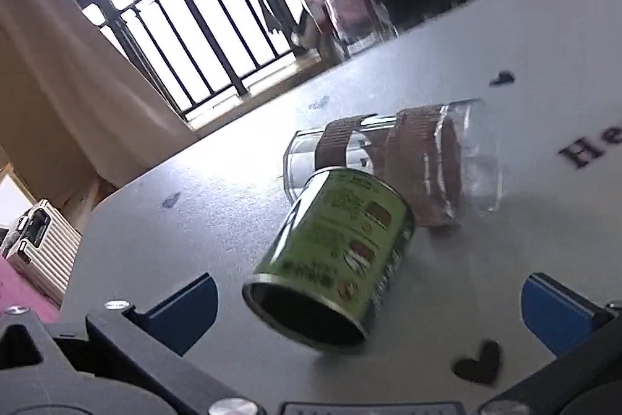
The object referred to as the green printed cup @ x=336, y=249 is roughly 105 millimeters long.
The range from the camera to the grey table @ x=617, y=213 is 252 millimeters.
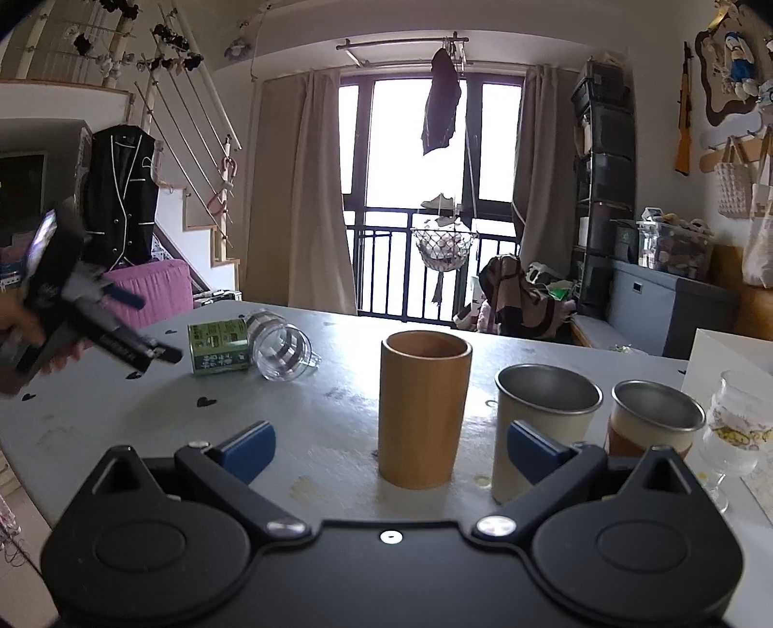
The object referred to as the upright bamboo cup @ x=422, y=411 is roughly 132 millimeters long.
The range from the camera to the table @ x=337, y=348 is 583 millimeters.
